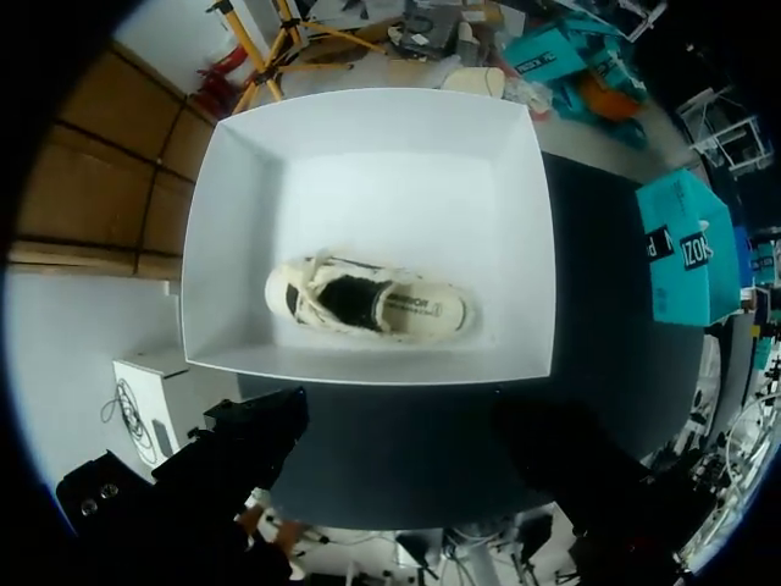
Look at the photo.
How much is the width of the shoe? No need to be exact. It measures about 7 cm.
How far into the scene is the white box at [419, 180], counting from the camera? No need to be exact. It's 34 cm away.
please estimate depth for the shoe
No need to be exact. It's 27 cm away.
